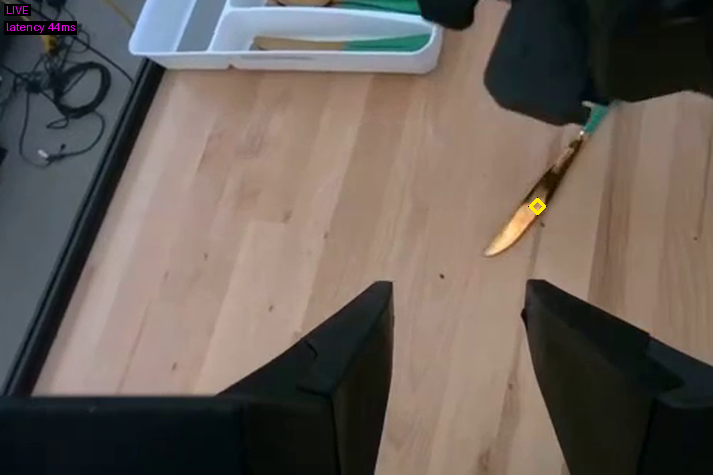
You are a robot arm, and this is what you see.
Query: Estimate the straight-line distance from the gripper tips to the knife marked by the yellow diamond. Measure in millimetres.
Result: 288
